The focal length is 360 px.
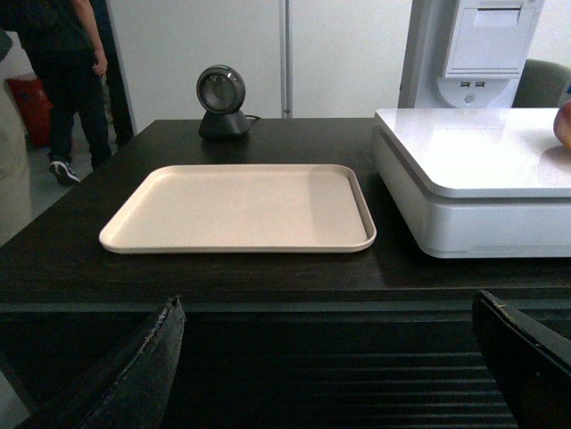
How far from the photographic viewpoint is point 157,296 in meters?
0.336

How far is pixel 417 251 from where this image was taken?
14.83 inches

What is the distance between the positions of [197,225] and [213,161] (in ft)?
0.708

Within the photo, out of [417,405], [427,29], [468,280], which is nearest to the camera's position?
[468,280]

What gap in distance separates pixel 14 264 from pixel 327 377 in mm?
342

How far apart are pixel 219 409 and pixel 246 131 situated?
514mm

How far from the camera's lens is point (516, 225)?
322 millimetres

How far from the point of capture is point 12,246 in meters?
0.395

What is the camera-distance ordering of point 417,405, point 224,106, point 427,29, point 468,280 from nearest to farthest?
point 468,280 → point 417,405 → point 427,29 → point 224,106

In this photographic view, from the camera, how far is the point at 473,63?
554 millimetres

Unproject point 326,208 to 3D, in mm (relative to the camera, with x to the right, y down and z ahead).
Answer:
(41, -16, 457)

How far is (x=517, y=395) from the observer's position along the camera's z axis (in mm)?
82

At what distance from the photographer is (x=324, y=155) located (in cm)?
62.4

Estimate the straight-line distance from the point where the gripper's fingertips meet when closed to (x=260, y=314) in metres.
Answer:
0.254

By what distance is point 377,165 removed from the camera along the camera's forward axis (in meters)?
0.521

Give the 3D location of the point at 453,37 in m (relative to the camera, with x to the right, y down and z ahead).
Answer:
(0.239, -0.276, 0.534)

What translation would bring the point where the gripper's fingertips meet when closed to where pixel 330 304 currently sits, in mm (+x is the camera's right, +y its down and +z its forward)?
(26, 56, 239)

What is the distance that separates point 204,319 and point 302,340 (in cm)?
9.6

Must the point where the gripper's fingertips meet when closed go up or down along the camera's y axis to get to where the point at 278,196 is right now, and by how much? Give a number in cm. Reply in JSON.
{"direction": "up", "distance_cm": 5.7}

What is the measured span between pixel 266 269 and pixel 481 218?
0.205m

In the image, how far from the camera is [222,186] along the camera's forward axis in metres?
0.520

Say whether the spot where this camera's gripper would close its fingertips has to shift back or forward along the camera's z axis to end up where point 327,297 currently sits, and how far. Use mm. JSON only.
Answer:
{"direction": "forward", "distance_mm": 234}

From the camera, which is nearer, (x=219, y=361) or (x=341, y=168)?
(x=219, y=361)

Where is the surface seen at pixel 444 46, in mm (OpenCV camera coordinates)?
(233, -271, 553)

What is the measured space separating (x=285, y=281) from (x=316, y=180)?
22.5cm

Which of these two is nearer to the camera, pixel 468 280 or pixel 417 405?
pixel 468 280

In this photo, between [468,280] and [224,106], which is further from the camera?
[224,106]
